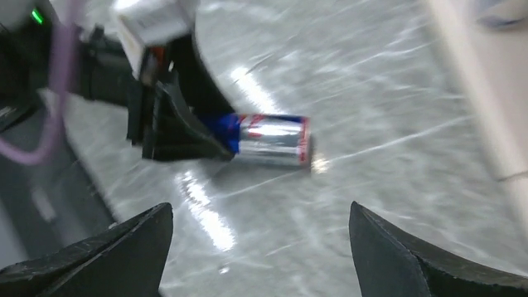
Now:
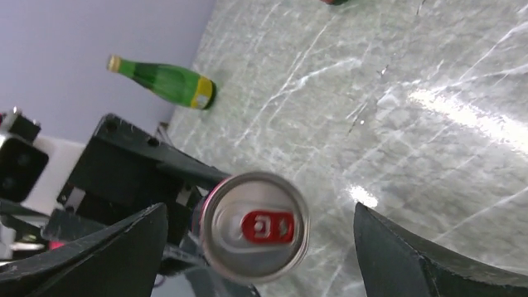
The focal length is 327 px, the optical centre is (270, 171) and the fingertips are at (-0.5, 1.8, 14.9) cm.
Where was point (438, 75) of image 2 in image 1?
[333, 58]
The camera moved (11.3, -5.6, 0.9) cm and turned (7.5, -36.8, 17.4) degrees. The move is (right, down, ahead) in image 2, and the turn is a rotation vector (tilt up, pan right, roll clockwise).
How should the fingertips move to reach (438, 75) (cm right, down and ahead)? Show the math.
Match in image 1: (333, 58)
Lens distortion: small
Without the rotation = (333, 58) rotated by (-7.5, 36.8, -17.4) degrees = (559, 15)
Parallax in x = 559 - 438 = 121 px
Pixels from centre = 559 - 270 = 289 px
Depth = (focal length * move right - pixels from centre * move ahead) / parallax = (327 * 11.3 - 289 * 0.9) / 121 = (3695.1 - 260.1) / 121 = 3435 / 121 = 28.4 cm
Right of the camera = (x - centre x) * depth / focal length = (438 - 270) * 28.4 / 327 = 14.6 cm
Down from the camera = (y - centre y) * depth / focal length = (75 - 171) * 28.4 / 327 = -8.3 cm
Offset = (right, down, depth) - fingertips = (14.6, -8.3, 28.4) - (-0.5, 1.8, 14.9) = (15.1, -10.1, 13.5) cm
Between the fingers? no
